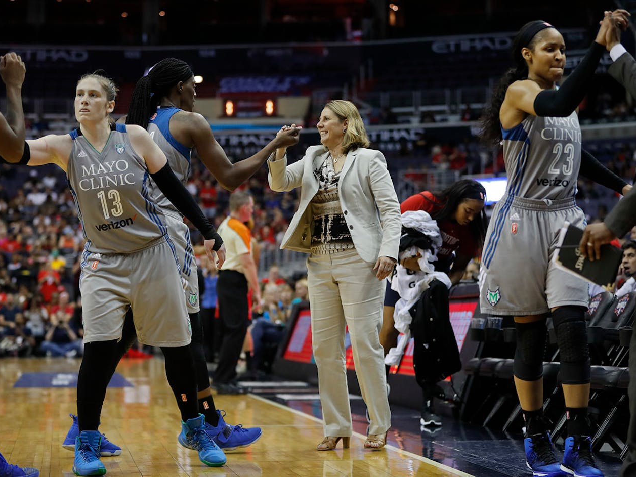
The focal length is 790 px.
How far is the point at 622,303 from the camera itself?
15.7 ft

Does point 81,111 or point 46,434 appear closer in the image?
point 81,111

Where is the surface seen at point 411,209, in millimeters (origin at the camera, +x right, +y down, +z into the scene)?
(691, -214, 5869)

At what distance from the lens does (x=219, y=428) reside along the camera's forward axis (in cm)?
453

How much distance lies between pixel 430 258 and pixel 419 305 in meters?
0.36

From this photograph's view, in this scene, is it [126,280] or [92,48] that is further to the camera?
[92,48]

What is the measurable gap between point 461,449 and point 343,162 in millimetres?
1849

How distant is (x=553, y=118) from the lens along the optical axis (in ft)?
12.5

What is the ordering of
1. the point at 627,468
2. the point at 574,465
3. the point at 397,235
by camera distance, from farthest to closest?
the point at 397,235, the point at 574,465, the point at 627,468

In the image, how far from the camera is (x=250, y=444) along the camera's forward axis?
475 cm

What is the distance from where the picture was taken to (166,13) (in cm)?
3359

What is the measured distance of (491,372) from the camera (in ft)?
17.8

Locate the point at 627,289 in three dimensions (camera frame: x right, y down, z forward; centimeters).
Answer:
(249, 41, 634)

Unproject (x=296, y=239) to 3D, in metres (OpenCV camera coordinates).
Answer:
(-0.13, 0.00, 4.78)

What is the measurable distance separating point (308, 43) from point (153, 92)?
2780cm

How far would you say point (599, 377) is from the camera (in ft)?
13.9

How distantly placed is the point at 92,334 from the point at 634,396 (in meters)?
2.40

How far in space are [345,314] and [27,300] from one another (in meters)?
13.2

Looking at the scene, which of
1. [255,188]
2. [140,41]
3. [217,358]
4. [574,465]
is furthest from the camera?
[140,41]

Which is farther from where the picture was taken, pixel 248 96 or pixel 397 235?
pixel 248 96

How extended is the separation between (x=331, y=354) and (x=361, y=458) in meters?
0.64

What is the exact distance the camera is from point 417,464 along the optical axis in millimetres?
4159

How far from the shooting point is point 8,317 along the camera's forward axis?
15.8 metres
